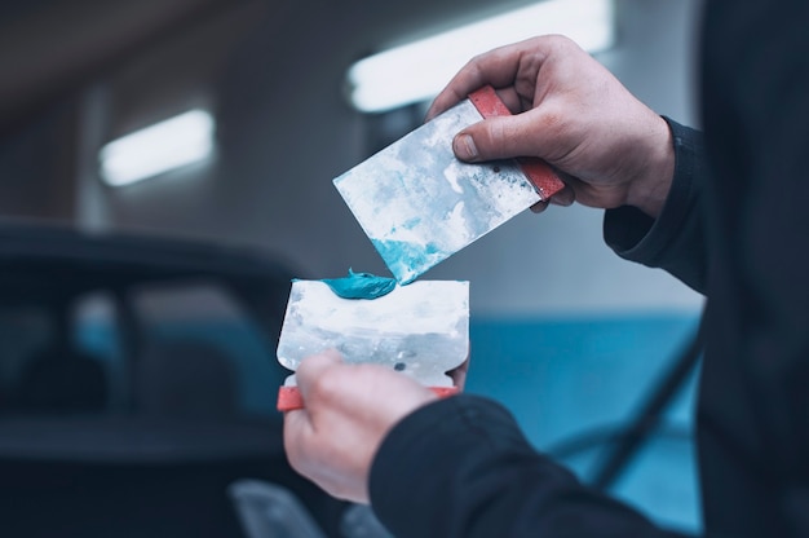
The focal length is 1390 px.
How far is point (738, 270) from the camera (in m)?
0.61
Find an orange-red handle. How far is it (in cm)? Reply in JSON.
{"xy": [297, 401], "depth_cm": 69.9}
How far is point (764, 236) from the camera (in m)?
0.60
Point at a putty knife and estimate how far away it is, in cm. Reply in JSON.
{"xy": [440, 190], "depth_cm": 77.5}
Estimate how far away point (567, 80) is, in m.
0.81
